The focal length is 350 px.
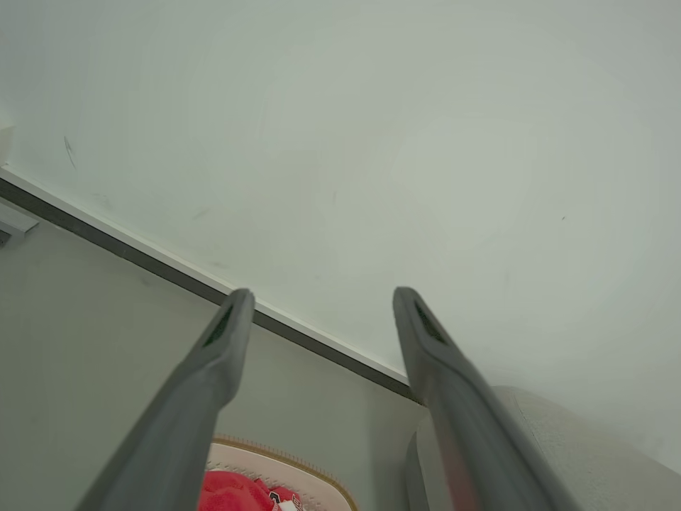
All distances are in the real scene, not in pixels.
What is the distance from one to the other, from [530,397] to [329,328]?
1.426 feet

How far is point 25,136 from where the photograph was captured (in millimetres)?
590

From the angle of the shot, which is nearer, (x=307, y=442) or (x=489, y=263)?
(x=307, y=442)

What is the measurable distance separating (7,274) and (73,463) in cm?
35.3

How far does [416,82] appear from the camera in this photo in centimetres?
59.0

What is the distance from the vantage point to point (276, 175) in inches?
25.70

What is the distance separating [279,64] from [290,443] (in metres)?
0.682

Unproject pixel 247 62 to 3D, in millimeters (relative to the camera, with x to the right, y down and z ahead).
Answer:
(-151, -314, 560)

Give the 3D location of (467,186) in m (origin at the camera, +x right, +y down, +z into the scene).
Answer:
(0.241, -0.131, 0.680)

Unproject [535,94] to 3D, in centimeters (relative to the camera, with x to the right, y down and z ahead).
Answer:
(32.7, -27.0, 60.5)

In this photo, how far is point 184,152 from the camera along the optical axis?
24.53 inches

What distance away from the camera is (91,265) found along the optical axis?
659 millimetres

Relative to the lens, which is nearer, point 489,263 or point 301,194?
point 301,194

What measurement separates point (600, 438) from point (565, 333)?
0.308 m

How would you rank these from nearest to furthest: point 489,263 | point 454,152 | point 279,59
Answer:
point 279,59, point 454,152, point 489,263

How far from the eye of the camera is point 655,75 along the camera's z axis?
0.593 m

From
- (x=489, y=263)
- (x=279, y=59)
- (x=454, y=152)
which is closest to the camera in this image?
(x=279, y=59)

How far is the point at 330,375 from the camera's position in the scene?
85.5cm

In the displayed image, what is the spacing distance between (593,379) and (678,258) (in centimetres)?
38.6

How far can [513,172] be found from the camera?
2.198 ft

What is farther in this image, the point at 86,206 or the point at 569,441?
the point at 86,206

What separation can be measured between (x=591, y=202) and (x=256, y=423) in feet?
2.557

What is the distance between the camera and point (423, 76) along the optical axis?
0.585m
